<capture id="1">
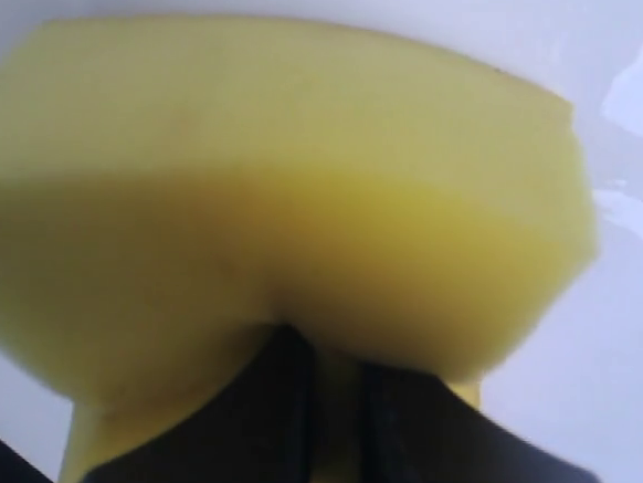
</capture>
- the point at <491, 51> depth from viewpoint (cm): 11.8
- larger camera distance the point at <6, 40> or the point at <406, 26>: point at <6, 40>
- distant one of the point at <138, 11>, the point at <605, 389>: point at <605, 389>
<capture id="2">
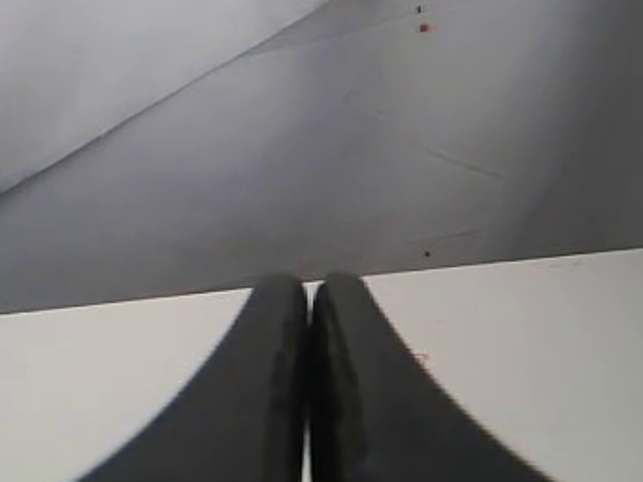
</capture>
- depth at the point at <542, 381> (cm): 58.8
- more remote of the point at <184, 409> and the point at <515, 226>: point at <515, 226>
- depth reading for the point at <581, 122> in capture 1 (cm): 12.2
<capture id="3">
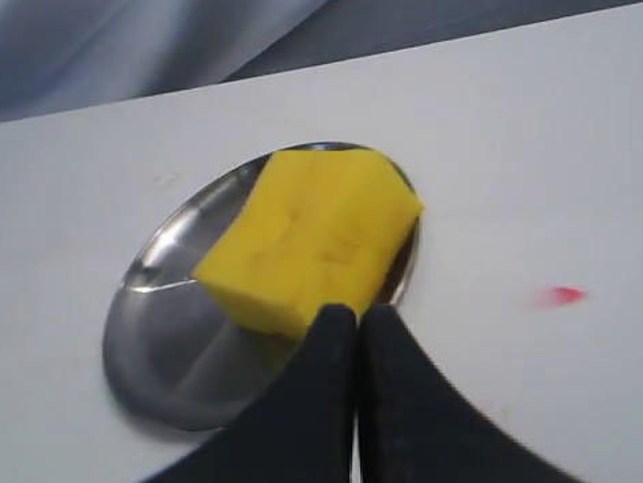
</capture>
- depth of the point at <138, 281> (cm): 57.0
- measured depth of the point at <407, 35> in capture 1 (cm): 12.0
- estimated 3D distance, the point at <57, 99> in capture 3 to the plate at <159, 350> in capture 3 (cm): 58.9
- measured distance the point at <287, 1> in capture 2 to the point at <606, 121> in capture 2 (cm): 33.3
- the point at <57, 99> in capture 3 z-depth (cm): 96.8
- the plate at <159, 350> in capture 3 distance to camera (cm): 51.9
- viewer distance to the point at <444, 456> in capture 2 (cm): 8.1
